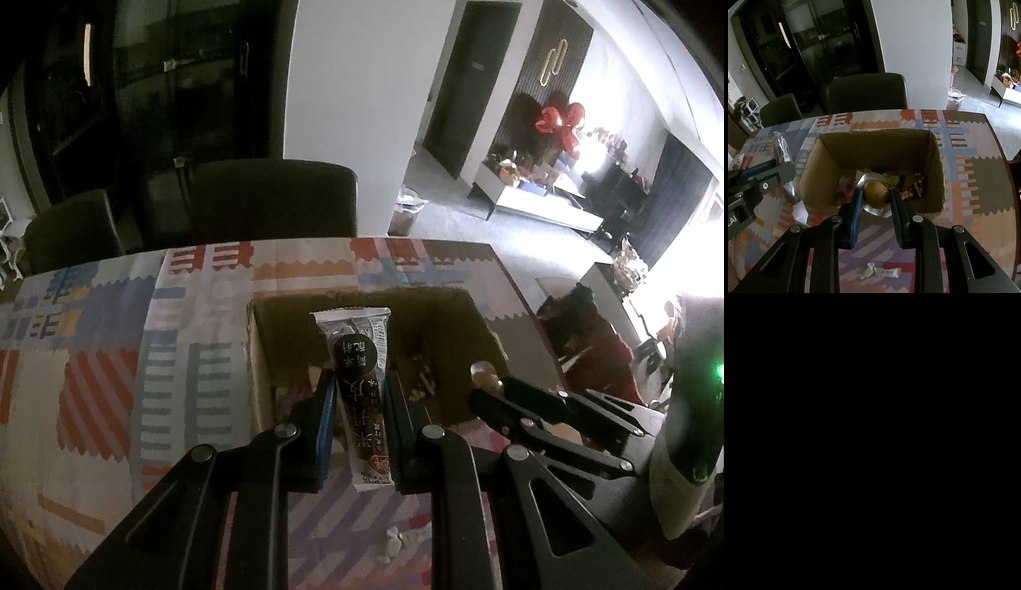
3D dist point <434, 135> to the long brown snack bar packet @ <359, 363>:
3.57 metres
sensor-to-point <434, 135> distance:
2.83 metres
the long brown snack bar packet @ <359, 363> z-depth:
0.11 metres
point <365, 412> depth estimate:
0.11 metres
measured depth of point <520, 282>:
1.73 metres
